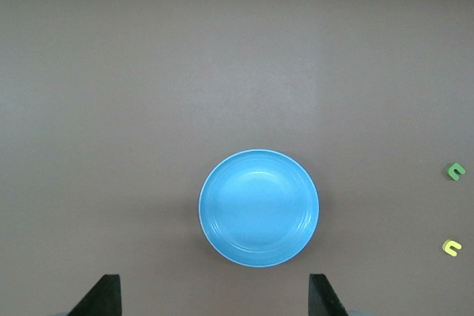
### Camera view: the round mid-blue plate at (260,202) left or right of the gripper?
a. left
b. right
b

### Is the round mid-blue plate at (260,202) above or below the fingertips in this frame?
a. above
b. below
a

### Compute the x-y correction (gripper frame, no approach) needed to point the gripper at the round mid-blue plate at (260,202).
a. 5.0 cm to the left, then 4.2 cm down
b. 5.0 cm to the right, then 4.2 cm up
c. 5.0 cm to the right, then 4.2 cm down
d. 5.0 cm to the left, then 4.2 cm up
c

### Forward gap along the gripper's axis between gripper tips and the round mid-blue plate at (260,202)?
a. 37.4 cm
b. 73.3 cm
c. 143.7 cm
a

